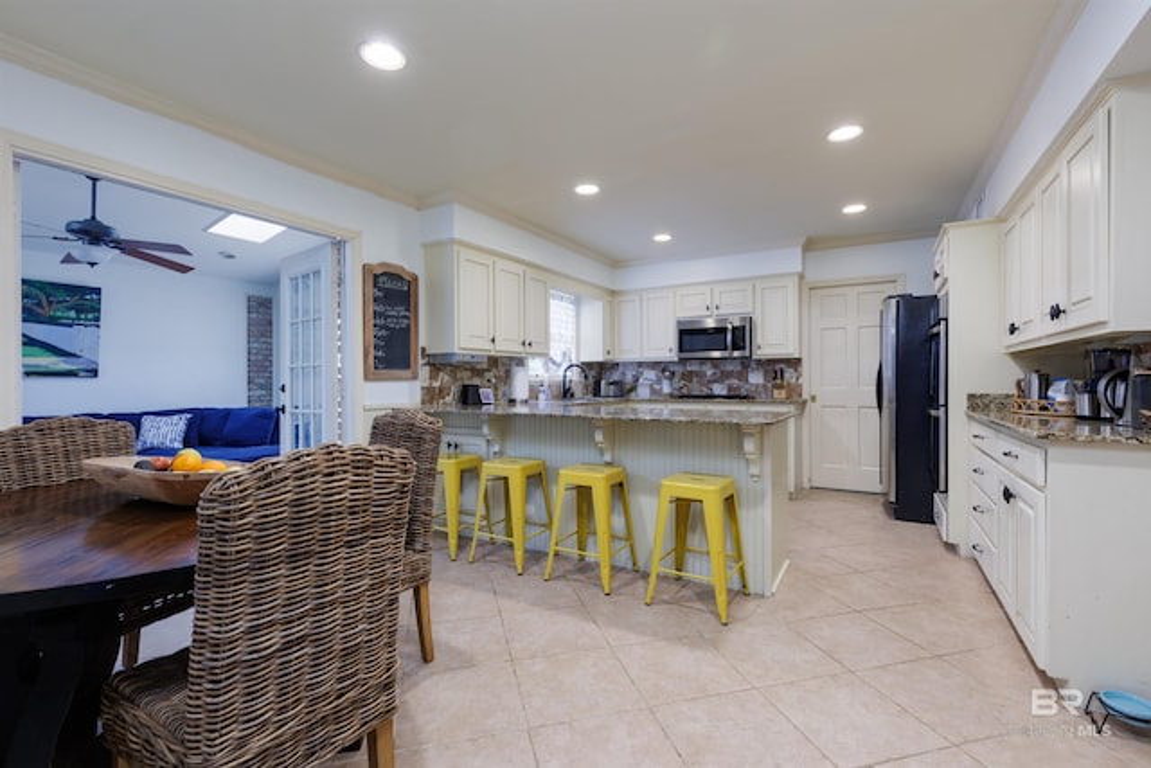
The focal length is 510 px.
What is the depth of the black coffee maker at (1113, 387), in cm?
229.5
